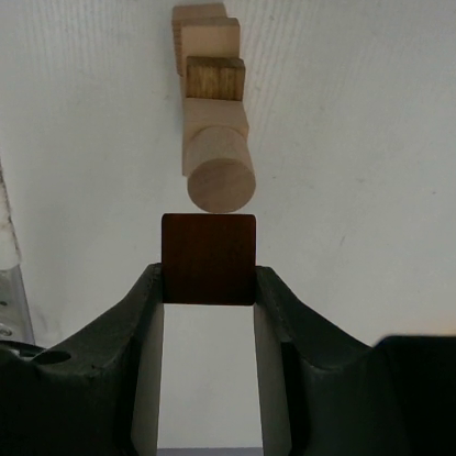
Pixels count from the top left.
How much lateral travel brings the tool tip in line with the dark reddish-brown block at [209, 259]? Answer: 0.1 centimetres to the left
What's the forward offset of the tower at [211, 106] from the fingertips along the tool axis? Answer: 9.4 centimetres
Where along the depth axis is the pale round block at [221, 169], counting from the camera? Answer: 17.9 centimetres
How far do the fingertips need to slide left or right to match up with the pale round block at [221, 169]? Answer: 0.3 centimetres to the right
